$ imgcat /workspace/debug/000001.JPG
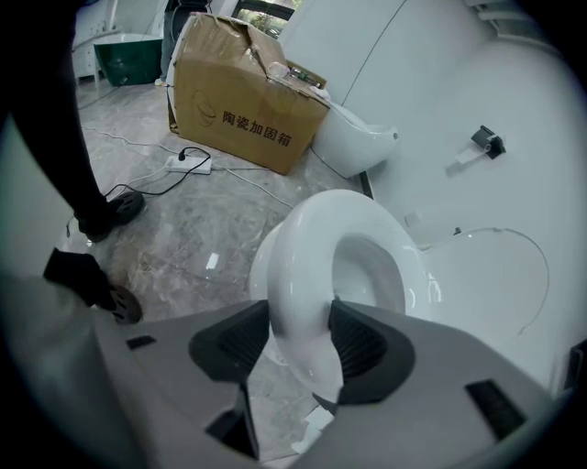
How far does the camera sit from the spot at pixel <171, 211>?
approximately 439 mm
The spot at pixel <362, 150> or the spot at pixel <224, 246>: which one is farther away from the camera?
the spot at pixel <362, 150>
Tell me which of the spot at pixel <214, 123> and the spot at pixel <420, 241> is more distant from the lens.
the spot at pixel <420, 241>
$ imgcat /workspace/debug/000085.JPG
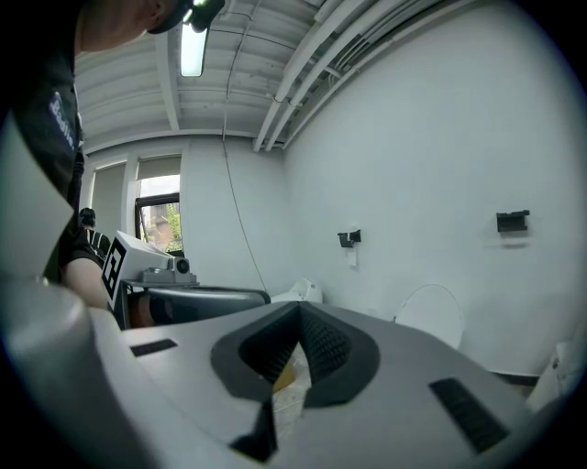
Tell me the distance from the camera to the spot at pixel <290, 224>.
approximately 2039 mm
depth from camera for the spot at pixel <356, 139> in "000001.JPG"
approximately 877 mm
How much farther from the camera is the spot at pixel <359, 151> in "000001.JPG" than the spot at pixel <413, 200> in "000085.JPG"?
221 mm
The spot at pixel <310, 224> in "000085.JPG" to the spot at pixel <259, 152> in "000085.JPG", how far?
approximately 1401 mm
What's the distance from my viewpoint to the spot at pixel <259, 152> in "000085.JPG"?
approximately 1940 mm
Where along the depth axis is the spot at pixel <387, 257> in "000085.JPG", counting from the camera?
approximately 924 mm
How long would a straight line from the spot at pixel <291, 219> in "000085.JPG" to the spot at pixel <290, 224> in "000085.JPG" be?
approximately 89 mm
